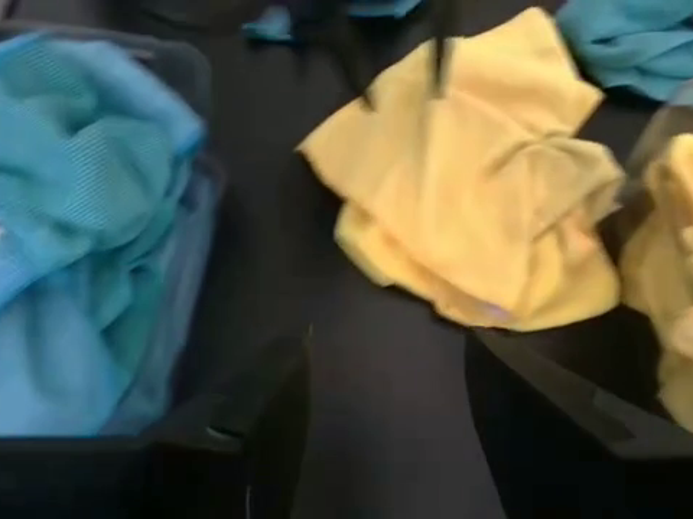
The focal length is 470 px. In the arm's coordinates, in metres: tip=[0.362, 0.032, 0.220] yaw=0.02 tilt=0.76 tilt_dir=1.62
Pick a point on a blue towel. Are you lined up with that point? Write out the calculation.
Blue towel: pixel (641, 52)
Going straight down, the gripper lands at: (376, 421)
Error right in the image ≈ 0.229 m
Error up in the image ≈ 0.290 m
Image right, in the arm's axes = (cos(yaw), sin(yaw)) = (cos(0.02), sin(0.02)) = (1.000, 0.020)
Image up, in the arm's axes = (-sin(yaw), cos(yaw)) = (-0.020, 1.000)
Move = error right × image right + error up × image up = 0.229 × (1.000, 0.020) + 0.290 × (-0.020, 1.000) = (0.223, 0.295) m
Target = tip + move = (0.362, 0.032) + (0.223, 0.295) = (0.585, 0.327) m
Distance to move = √(0.223² + 0.295²) = 0.370 m
Lined up (within 0.02 m)? 0.370 ≥ 0.02, so no
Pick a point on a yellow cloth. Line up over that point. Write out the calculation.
Yellow cloth: pixel (468, 180)
Going straight down, the gripper lands at: (376, 421)
Error right in the image ≈ 0.068 m
Error up in the image ≈ 0.161 m
Image right, in the arm's axes = (cos(yaw), sin(yaw)) = (cos(0.02), sin(0.02)) = (1.000, 0.020)
Image up, in the arm's axes = (-sin(yaw), cos(yaw)) = (-0.020, 1.000)
Move = error right × image right + error up × image up = 0.068 × (1.000, 0.020) + 0.161 × (-0.020, 1.000) = (0.065, 0.162) m
Target = tip + move = (0.362, 0.032) + (0.065, 0.162) = (0.427, 0.194) m
Distance to move = √(0.065² + 0.162²) = 0.175 m
Lined up to begin with (within 0.02 m)? 0.175 ≥ 0.02, so no
